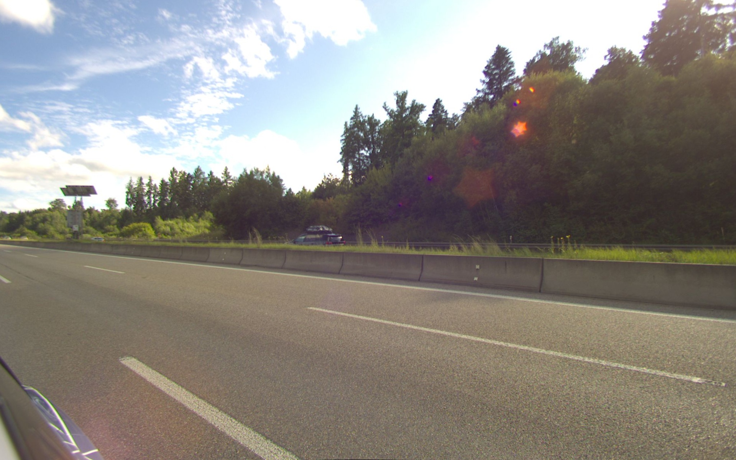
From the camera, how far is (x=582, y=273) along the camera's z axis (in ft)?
28.8

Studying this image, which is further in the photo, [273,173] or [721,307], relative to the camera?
[273,173]

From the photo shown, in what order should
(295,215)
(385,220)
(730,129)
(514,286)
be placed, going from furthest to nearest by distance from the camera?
(295,215)
(385,220)
(730,129)
(514,286)

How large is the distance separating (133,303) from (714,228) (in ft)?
100

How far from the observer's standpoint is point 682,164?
2694 cm

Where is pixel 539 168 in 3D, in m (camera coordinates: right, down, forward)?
(12.96, -4.30, 28.00)

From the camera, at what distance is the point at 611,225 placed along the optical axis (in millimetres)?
26887

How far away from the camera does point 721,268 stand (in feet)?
23.7

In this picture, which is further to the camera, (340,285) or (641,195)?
(641,195)

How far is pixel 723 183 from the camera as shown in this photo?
22.9 m

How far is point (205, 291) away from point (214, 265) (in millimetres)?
10039

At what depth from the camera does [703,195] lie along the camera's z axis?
86.9 feet

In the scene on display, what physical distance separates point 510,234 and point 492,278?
2261cm

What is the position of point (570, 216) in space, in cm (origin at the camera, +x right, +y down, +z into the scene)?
(1551, -87, 2855)

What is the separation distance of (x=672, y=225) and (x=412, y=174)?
2353 centimetres

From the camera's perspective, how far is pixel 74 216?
4678 centimetres

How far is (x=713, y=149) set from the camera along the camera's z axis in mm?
22499

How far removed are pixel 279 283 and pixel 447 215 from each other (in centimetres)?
2631

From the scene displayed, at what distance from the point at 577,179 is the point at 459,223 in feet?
35.6

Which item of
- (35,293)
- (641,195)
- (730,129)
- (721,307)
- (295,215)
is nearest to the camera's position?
(721,307)

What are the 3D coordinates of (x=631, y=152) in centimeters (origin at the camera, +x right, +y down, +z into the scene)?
(1857, -511, 2635)

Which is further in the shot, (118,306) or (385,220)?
(385,220)

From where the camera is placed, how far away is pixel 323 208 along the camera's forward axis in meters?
50.1
